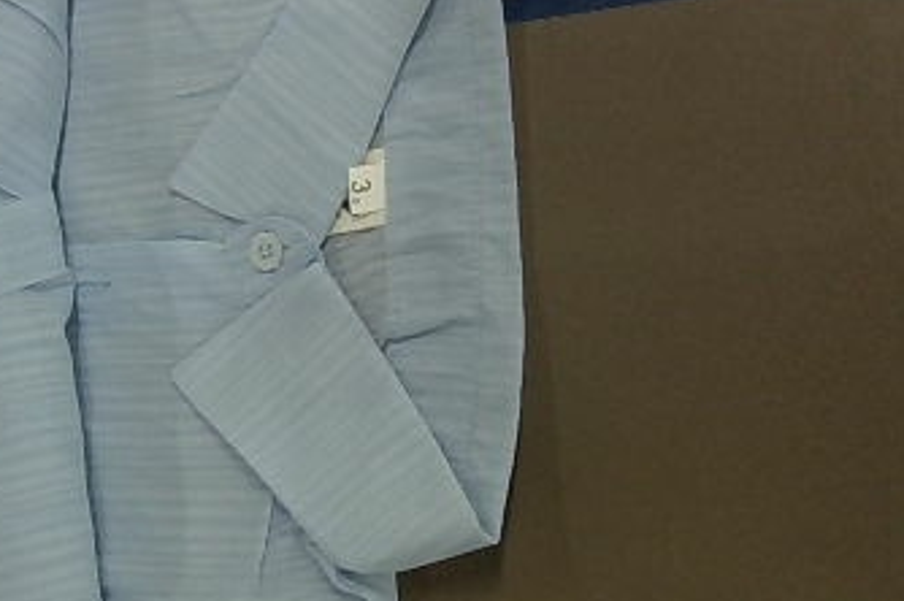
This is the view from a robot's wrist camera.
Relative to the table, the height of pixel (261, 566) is 0.0 centimetres.
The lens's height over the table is 35.7 centimetres.
